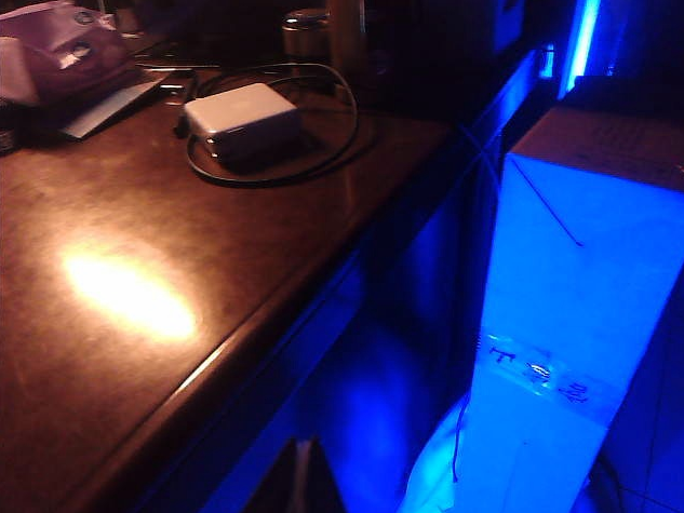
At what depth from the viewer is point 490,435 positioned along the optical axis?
484 millimetres

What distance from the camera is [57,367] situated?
0.247 metres

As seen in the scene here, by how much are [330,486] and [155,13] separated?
76.7cm

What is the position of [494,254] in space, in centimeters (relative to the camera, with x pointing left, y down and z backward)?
(-11.4, -0.2, -36.8)

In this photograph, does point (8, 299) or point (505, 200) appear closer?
point (8, 299)

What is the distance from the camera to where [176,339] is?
0.838 feet

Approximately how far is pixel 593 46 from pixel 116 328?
24.34 inches

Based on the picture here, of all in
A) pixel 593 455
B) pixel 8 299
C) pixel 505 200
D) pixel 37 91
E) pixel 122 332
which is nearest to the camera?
pixel 122 332

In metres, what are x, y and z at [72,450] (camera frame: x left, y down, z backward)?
(0.113, 0.082, -0.209)

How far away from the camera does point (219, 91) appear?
548mm

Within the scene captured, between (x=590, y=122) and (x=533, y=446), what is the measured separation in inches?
11.46

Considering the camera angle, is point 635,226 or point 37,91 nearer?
point 635,226

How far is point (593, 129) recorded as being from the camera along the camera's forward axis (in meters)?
0.339

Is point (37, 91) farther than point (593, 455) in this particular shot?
Yes

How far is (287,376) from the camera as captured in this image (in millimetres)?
280

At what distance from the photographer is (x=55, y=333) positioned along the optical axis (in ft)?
0.878

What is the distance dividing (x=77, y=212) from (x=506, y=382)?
1.229ft

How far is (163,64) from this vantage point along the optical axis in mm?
627

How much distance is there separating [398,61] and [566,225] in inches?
9.44

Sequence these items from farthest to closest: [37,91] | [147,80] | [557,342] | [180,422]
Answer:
[147,80] → [37,91] → [557,342] → [180,422]

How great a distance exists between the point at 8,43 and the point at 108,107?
99mm

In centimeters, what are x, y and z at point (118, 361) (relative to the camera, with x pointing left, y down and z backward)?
(11.1, 5.2, -24.7)

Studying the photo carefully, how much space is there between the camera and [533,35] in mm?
625
